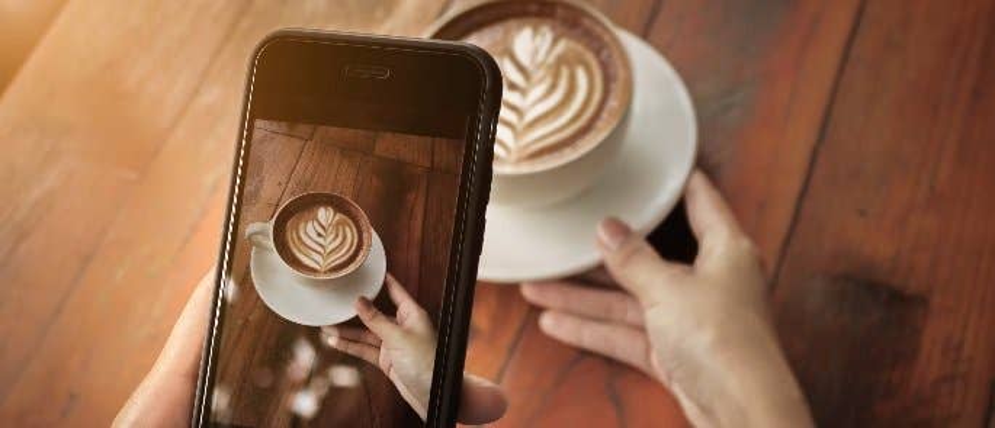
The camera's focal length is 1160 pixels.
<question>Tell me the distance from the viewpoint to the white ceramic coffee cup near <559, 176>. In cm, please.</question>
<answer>58.6 cm.</answer>
